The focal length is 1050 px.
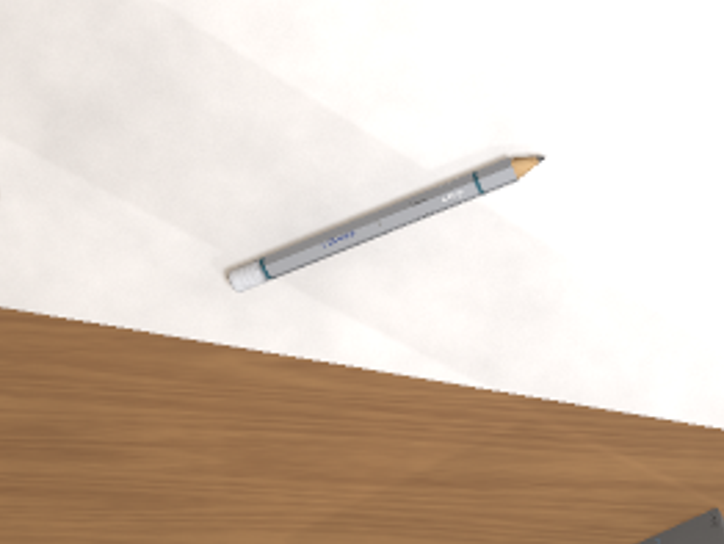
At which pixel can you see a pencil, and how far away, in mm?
[382, 222], 407 mm

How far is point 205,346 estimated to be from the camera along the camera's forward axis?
449 millimetres

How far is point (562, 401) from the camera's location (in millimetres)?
435

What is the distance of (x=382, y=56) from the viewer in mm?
392

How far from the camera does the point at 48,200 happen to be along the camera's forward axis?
0.43m

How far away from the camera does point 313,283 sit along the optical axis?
0.43 metres

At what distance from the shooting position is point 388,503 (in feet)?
1.53

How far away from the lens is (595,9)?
373mm
